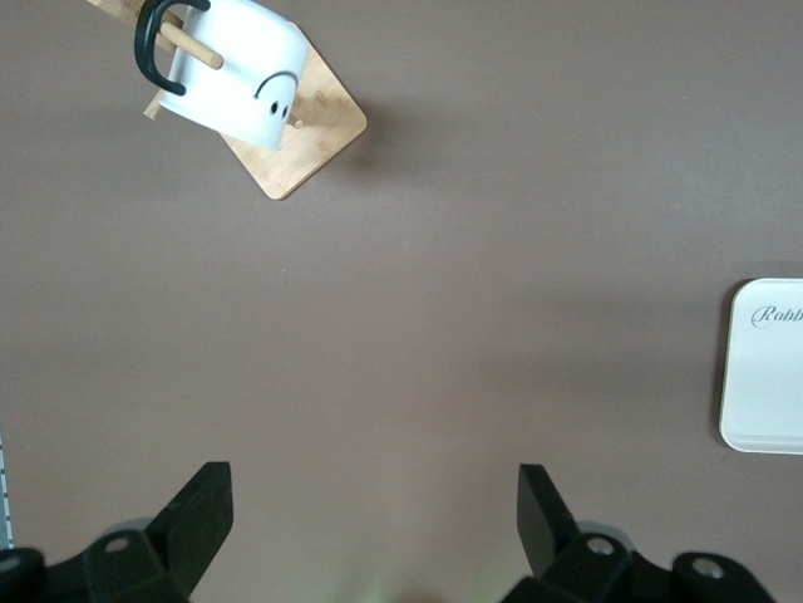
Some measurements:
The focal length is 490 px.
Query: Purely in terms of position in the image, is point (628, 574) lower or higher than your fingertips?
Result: lower
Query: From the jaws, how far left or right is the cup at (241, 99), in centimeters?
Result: 10.5 centimeters to the left
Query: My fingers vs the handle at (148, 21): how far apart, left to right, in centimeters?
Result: 15.0 centimeters to the left
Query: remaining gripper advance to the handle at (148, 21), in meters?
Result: 0.156 meters
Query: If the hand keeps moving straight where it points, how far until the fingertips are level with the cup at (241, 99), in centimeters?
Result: 19.1 centimeters
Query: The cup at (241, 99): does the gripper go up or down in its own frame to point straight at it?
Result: up
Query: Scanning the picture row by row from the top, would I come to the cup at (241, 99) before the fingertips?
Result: yes
